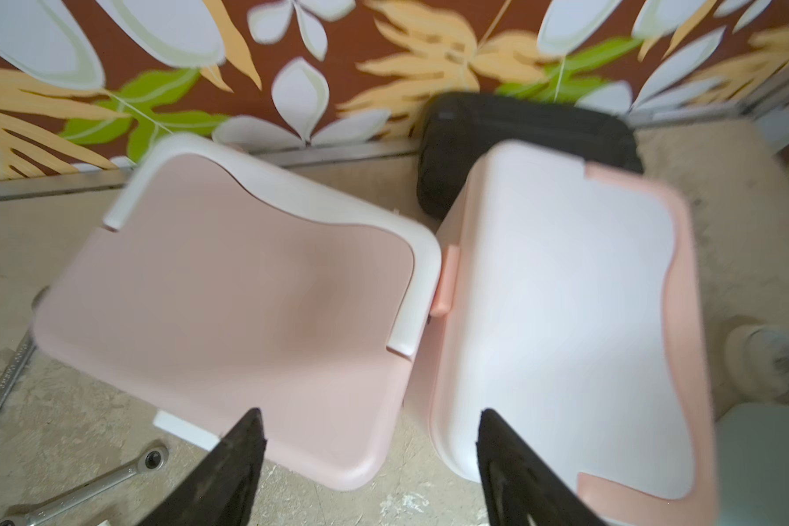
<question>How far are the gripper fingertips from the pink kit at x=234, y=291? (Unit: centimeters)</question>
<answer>11.4 cm</answer>
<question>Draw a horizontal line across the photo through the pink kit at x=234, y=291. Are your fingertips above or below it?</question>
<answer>below</answer>
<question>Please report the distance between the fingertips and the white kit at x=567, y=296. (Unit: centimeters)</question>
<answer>15.3 cm</answer>
